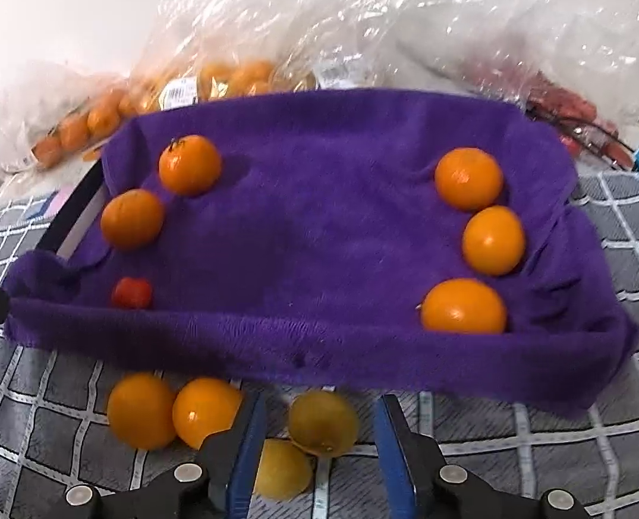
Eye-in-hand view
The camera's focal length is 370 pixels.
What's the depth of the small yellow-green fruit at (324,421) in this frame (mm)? 123 millimetres
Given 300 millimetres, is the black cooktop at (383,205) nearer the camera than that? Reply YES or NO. There isn't a black cooktop in this view.
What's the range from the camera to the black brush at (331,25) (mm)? This photo doesn't show any black brush.
